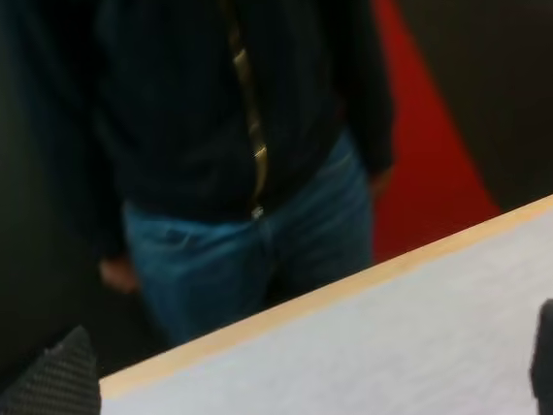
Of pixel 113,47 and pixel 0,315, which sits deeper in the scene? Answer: Pixel 0,315.
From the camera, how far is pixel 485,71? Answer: ~1.023 m.
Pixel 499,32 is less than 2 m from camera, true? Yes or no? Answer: Yes.
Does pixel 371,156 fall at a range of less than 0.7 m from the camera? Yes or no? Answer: No.
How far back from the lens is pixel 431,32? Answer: ~0.969 m.
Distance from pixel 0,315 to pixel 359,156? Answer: ~0.617 m.
